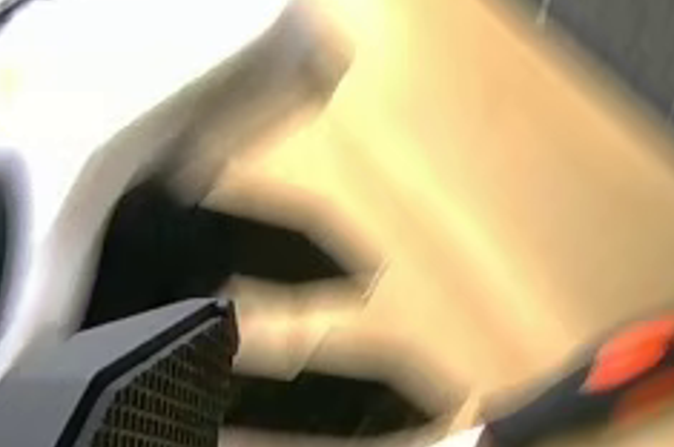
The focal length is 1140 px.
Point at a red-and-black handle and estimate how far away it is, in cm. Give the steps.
Location: (661, 356)
Endpoints: (588, 357), (631, 421)
Apparent span = √((631 − 588)² + (421 − 357)²) = 77 px
Physical span ≈ 2.5 cm
Depth = focal length × physical span ÷ apparent span = 1140 × 2.5 ÷ 77 = 37.0 cm
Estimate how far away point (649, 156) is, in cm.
44.7
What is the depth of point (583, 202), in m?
0.43
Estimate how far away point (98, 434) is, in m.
0.07
